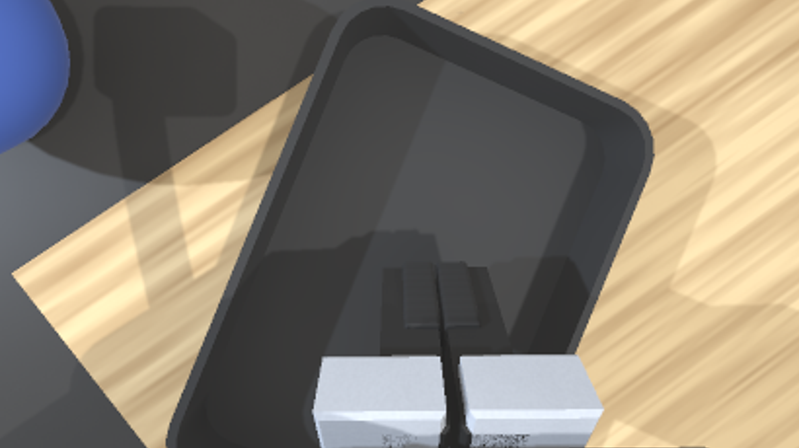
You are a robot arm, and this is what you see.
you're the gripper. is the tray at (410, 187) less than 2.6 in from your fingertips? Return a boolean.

true

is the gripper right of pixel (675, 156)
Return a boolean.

false

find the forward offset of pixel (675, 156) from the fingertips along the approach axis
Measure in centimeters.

Pixel (675, 156) is 4.6 cm ahead.

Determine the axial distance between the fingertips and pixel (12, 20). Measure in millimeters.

Still 16 mm.

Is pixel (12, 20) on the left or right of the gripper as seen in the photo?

My answer: left.

